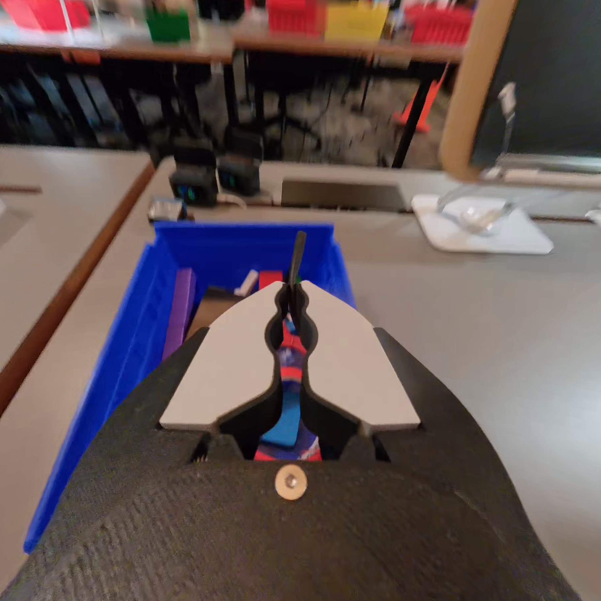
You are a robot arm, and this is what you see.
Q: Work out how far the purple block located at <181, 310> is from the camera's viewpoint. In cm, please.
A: About 31.4 centimeters
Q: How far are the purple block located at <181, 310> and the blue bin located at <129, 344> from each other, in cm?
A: About 8.4 centimeters
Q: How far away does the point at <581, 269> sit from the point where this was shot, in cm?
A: About 46.6 centimeters
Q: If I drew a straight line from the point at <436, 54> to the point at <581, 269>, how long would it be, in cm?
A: About 139.4 centimeters
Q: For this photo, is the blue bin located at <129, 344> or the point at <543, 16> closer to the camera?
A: The blue bin located at <129, 344>
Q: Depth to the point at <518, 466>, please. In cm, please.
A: About 27.2 centimeters
